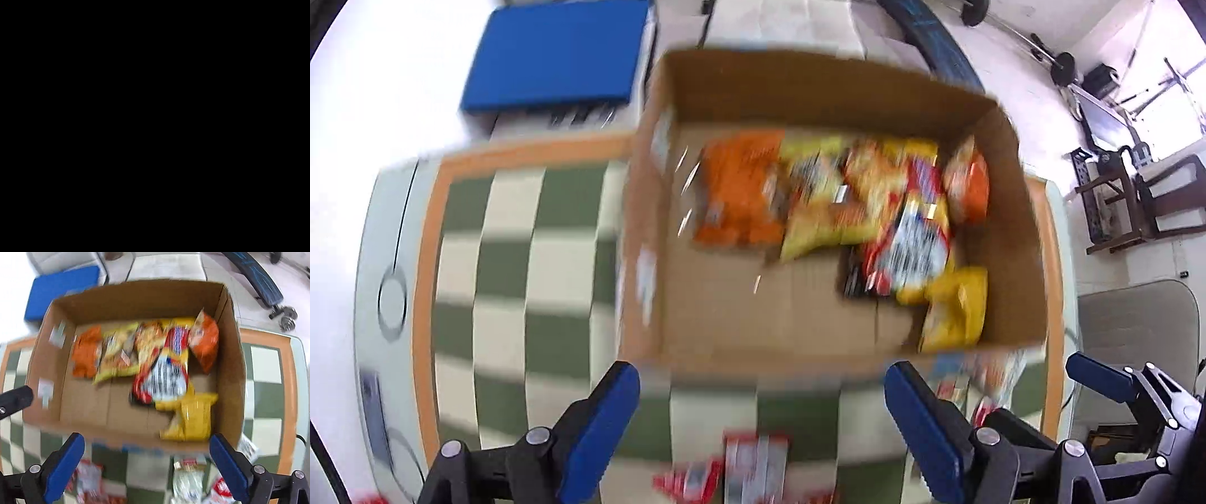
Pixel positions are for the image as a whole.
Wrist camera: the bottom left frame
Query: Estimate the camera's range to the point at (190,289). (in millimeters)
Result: It's roughly 279 millimeters from the lens.
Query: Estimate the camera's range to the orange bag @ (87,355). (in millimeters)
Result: It's roughly 362 millimeters from the lens.
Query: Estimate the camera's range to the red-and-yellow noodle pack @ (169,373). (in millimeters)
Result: It's roughly 300 millimeters from the lens.
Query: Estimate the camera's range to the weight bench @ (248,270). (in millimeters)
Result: It's roughly 1022 millimeters from the lens.
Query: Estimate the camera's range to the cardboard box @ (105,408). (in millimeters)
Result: It's roughly 350 millimeters from the lens.
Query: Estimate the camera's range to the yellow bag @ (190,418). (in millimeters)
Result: It's roughly 273 millimeters from the lens.
